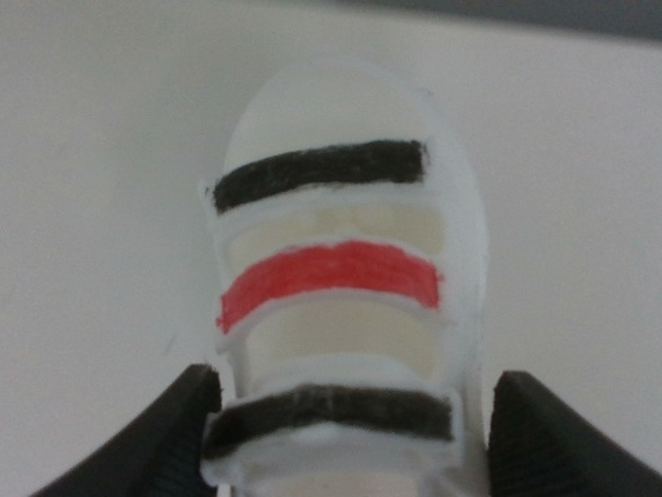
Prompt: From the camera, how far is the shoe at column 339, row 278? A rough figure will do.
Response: I'd say 0.11 m.

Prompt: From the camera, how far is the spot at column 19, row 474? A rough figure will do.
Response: I'd say 0.21 m.

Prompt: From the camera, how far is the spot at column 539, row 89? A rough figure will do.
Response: I'd say 0.18 m.

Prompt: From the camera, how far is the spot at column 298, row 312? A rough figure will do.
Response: I'd say 0.11 m.

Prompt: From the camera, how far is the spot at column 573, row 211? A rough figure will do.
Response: I'd say 0.17 m.

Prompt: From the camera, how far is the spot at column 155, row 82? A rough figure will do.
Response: I'd say 0.20 m.

